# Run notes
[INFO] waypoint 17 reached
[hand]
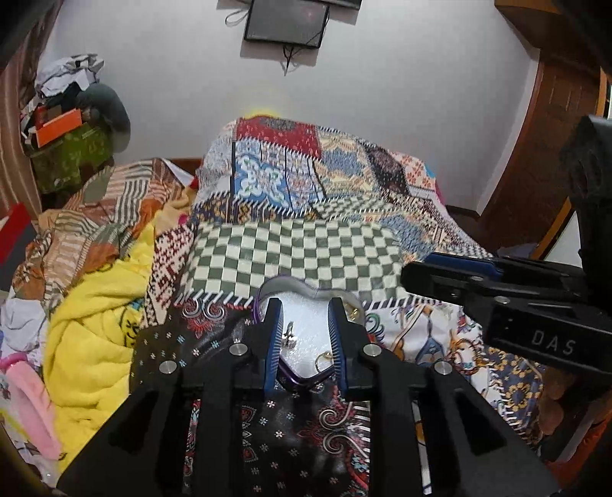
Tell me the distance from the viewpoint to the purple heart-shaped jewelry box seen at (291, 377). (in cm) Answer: 15.2 cm
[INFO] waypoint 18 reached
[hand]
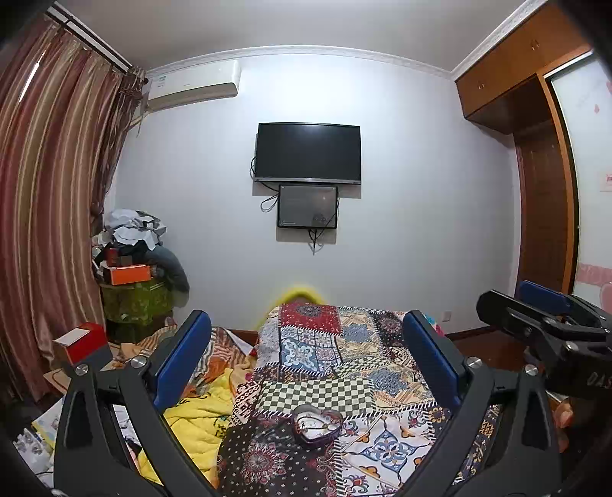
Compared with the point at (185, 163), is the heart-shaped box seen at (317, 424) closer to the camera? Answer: yes
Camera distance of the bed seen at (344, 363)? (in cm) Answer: 69.3 cm
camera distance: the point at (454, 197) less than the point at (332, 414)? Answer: no
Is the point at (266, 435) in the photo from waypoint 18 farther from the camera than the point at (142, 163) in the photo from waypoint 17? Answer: no
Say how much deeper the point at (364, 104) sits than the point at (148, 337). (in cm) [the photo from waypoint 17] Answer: 101.8 cm
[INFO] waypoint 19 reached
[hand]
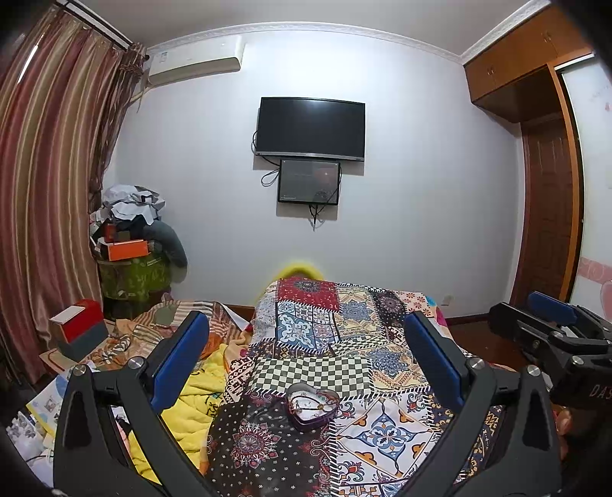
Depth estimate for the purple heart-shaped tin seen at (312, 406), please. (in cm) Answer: 35.4 cm
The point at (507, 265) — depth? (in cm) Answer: 168.6 cm
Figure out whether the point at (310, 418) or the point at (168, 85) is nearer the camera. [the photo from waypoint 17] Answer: the point at (310, 418)
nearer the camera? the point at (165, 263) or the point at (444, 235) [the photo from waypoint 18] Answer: the point at (165, 263)
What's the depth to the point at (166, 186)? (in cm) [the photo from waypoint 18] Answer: 156.4 cm
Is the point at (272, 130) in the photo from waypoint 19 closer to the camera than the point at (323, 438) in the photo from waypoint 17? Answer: no
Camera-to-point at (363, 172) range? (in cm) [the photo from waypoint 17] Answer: 61.3 cm
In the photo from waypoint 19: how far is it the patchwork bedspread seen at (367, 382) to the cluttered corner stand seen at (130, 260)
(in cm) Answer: 143.6 cm
